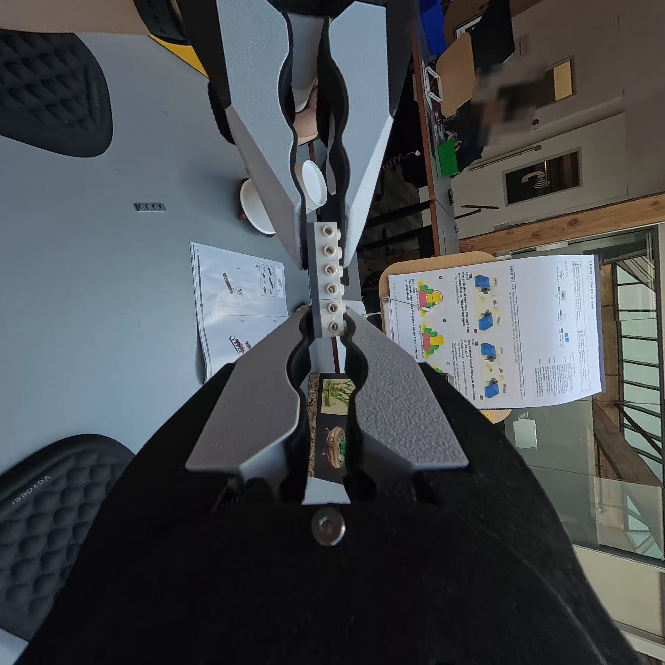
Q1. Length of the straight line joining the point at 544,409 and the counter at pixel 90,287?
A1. About 15.2 ft, straight-line.

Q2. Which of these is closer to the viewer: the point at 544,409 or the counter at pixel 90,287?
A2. The counter at pixel 90,287, I think.

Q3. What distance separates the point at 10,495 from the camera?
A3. I'd say 0.7 ft.

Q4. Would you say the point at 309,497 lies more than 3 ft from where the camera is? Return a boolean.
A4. False

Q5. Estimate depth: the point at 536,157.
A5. Roughly 12.2 ft.

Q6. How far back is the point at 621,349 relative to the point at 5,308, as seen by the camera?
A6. Looks like 10.5 ft.

